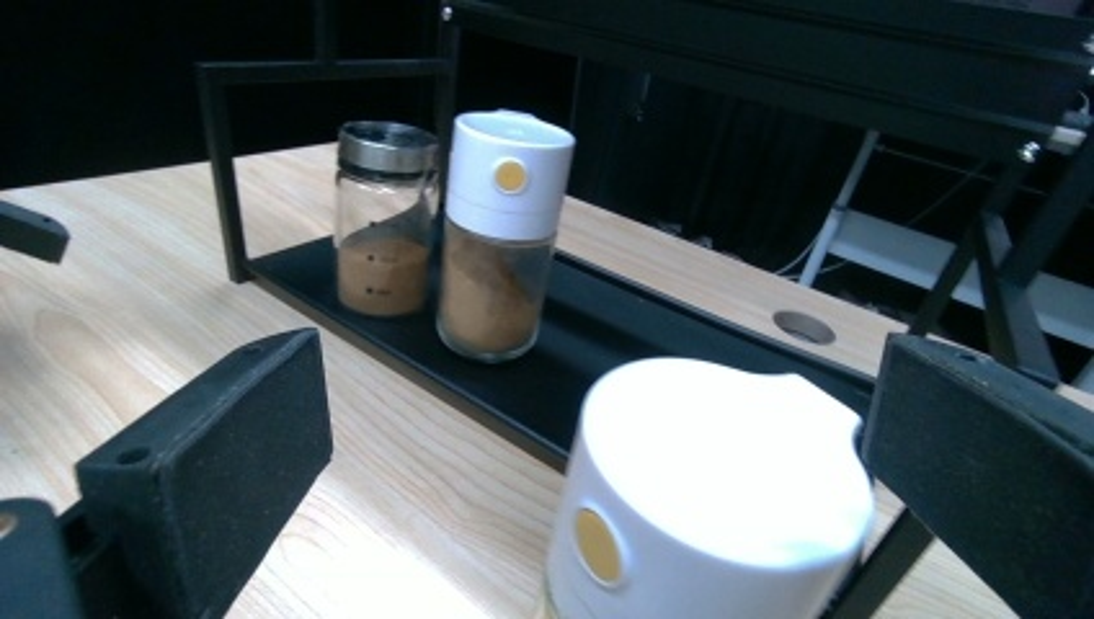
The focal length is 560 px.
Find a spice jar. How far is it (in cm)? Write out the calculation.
Location: (385, 181)
Opposite edges: (336, 219), (432, 219)
Size in the image = 432 - 336 = 96 px
True size: about 5.0 cm
Distance = focal length * true size / size in the image = 560 * 5.0 / 96 = 29.2 cm
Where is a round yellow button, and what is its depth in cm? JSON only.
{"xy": [512, 174], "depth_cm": 24.2}
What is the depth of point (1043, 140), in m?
0.252
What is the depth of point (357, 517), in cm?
22.0
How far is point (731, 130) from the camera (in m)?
2.146
